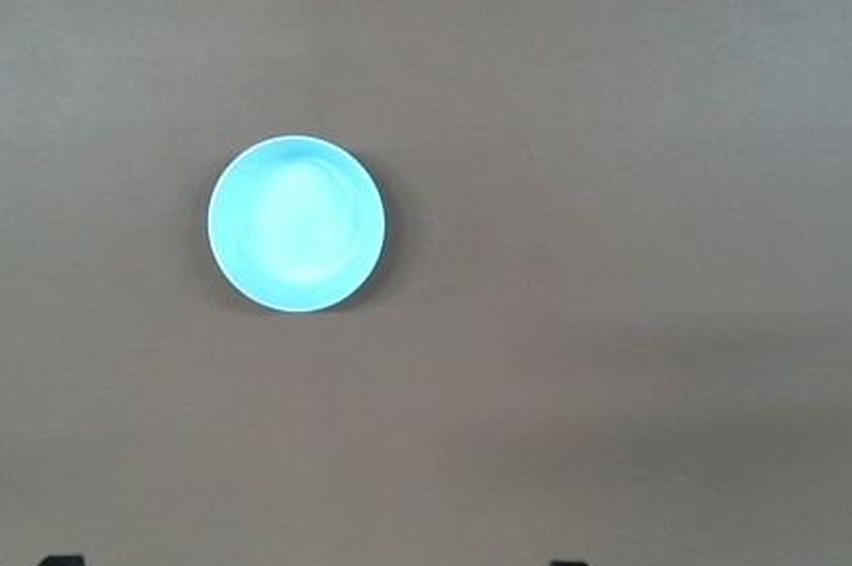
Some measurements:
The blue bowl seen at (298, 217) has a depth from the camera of 57.0 cm.
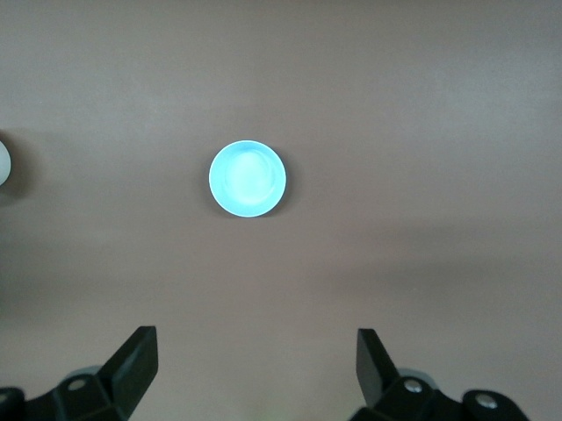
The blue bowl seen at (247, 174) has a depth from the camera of 56.8 cm.
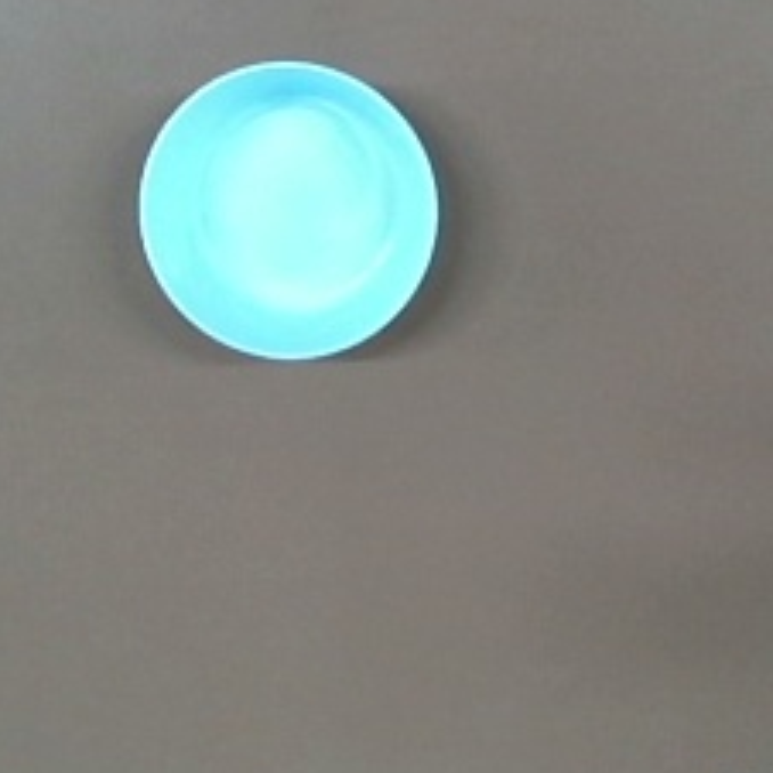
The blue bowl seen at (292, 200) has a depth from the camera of 57.0 cm.
